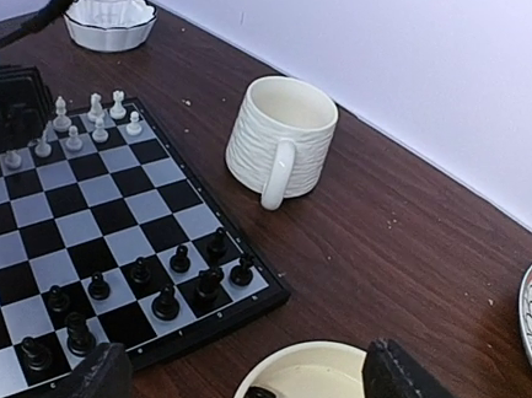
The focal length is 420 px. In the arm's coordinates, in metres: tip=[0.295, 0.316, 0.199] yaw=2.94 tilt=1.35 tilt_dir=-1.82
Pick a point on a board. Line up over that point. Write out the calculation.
Board: at (60, 219)
Where the gripper would land: below the picture
Error right in the picture ≈ -0.121 m
Error up in the picture ≈ 0.174 m
Picture right, in the arm's axes = (cos(yaw), sin(yaw)) = (cos(2.94), sin(2.94)) = (-0.980, 0.200)
Picture up, in the arm's axes = (-sin(yaw), cos(yaw)) = (-0.200, -0.980)
Move = error right × picture right + error up × picture up = -0.121 × (-0.980, 0.200) + 0.174 × (-0.200, -0.980) = (0.084, -0.195) m
New position = tip + move = (0.295, 0.316) + (0.084, -0.195) = (0.379, 0.121) m
Length of the move = √(0.084² + (-0.195)²) = 0.212 m
Already lined up (within 0.02 m)? 0.212 ≥ 0.02, so no
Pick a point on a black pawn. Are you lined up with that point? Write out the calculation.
Black pawn: at (165, 305)
Where the gripper would land: below the picture
Error right in the picture ≈ -0.026 m
Error up in the picture ≈ 0.108 m
Picture right, in the arm's axes = (cos(yaw), sin(yaw)) = (cos(2.94), sin(2.94)) = (-0.980, 0.200)
Picture up, in the arm's axes = (-sin(yaw), cos(yaw)) = (-0.200, -0.980)
Move = error right × picture right + error up × picture up = -0.026 × (-0.980, 0.200) + 0.108 × (-0.200, -0.980) = (0.004, -0.111) m
New position = tip + move = (0.295, 0.316) + (0.004, -0.111) = (0.299, 0.205) m
Length of the move = √(0.004² + (-0.111)²) = 0.111 m
Lined up (within 0.02 m)? 0.111 ≥ 0.02, so no
